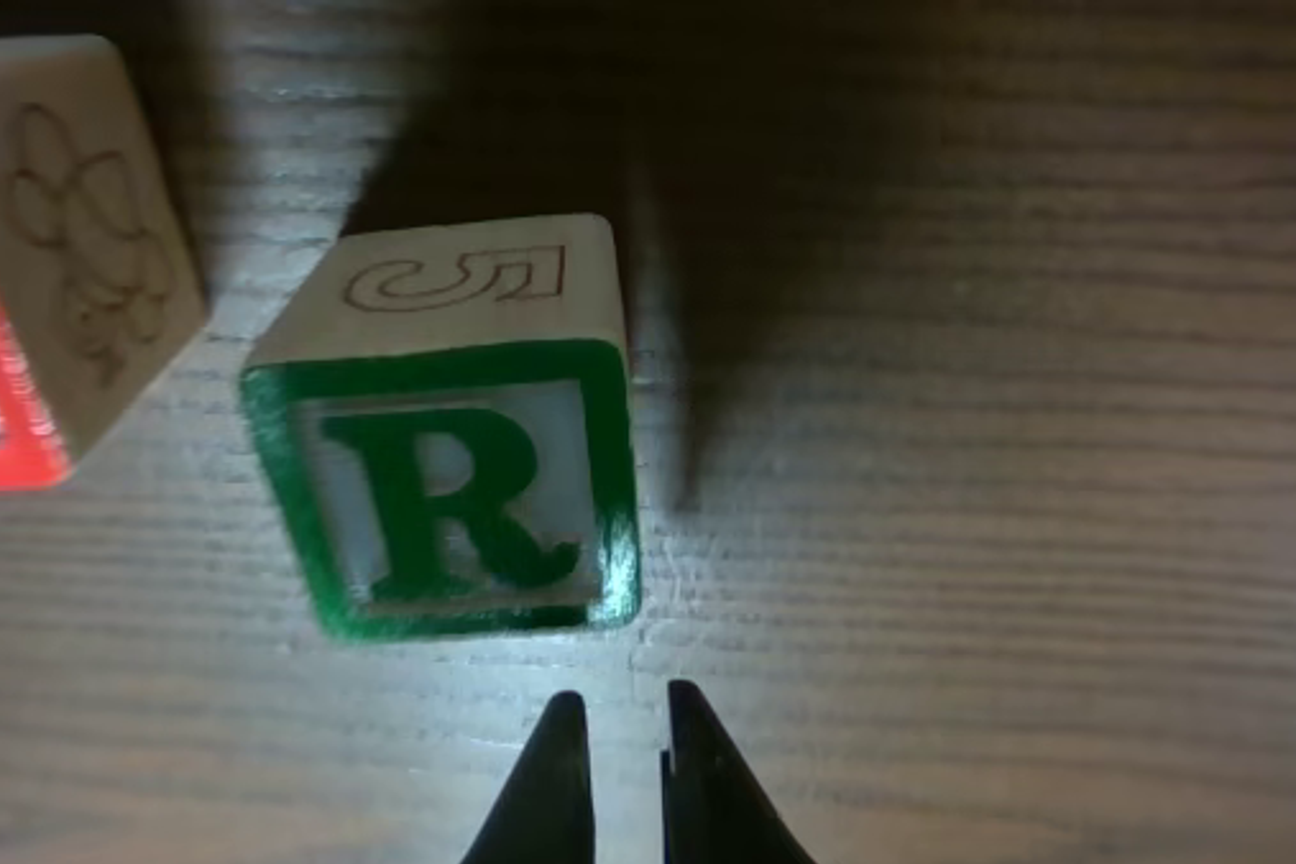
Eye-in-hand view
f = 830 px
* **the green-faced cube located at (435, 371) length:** 4 centimetres
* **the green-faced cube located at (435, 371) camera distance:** 6 centimetres
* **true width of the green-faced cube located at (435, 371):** 3 centimetres
